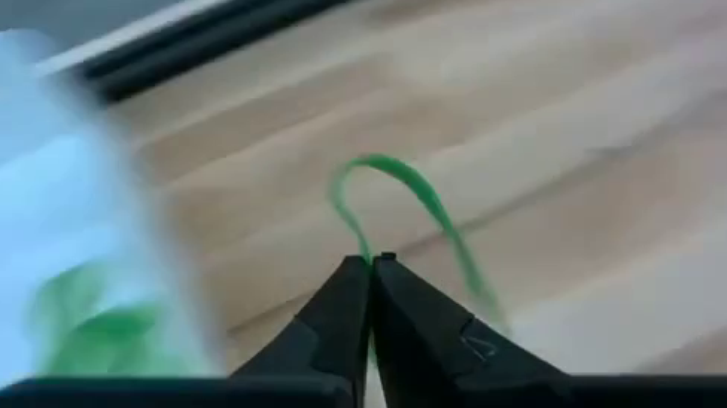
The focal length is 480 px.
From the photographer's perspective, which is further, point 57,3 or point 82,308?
point 57,3

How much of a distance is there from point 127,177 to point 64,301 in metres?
0.07

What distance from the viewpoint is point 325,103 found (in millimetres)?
255

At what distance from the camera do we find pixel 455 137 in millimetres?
253

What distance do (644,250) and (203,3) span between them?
0.26 meters

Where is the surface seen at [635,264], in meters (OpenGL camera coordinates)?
(0.131, -0.029, -0.245)

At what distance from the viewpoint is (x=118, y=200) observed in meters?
0.24

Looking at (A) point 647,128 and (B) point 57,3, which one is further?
(B) point 57,3

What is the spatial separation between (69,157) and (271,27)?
0.425ft

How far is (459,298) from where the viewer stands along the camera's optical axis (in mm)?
240

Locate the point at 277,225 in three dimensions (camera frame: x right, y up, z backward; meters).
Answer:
(-0.044, -0.011, -0.244)

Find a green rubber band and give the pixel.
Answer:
(416,188)

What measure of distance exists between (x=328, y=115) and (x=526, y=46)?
0.368 feet

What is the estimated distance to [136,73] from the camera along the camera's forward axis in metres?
0.25

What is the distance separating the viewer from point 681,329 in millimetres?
240

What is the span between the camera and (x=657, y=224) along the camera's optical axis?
24.8cm

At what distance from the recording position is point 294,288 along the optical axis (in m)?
0.24

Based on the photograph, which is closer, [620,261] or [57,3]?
[620,261]
